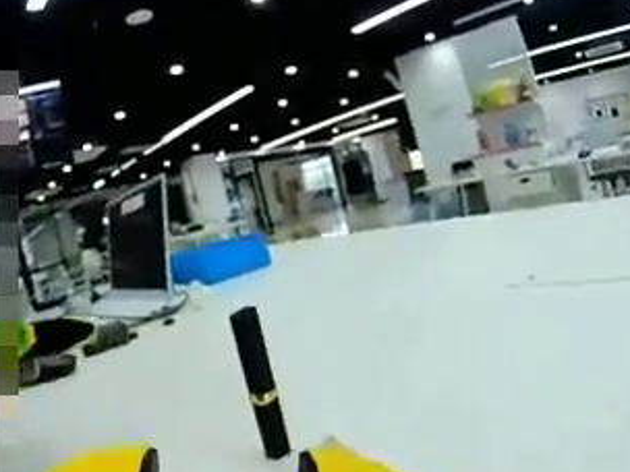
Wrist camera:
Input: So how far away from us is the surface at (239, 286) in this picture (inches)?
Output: 36.9
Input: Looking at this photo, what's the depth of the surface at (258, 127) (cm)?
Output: 532.7
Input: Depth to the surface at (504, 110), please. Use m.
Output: 3.679
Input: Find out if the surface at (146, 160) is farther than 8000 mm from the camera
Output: No.
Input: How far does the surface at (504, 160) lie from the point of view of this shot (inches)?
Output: 139.1
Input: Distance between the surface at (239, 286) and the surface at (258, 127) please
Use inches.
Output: 183.5
